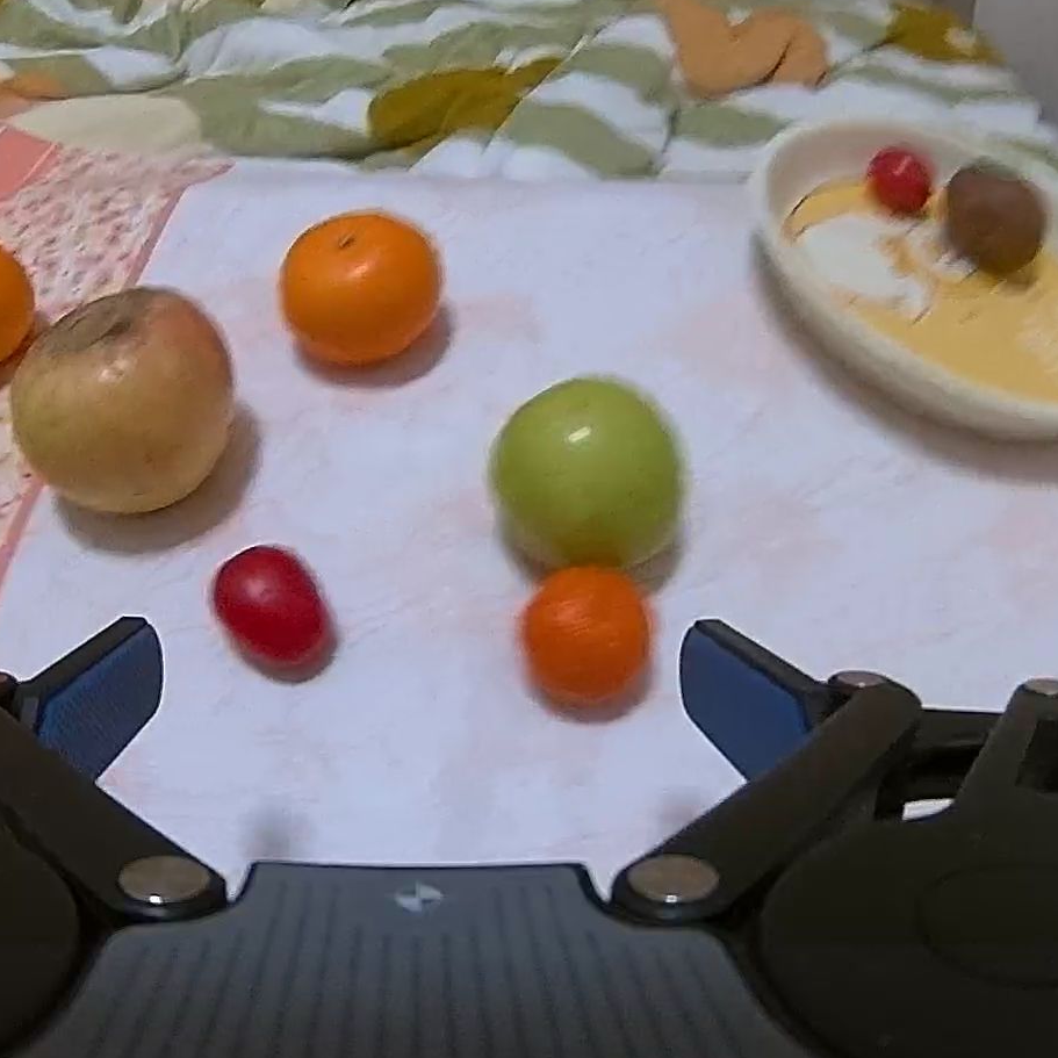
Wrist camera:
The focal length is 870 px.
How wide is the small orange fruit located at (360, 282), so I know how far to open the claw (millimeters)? Roughly 55 mm.
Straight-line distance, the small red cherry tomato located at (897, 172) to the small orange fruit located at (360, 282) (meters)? Estimated: 0.258 m.
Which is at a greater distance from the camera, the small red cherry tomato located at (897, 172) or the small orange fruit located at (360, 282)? It's the small red cherry tomato.
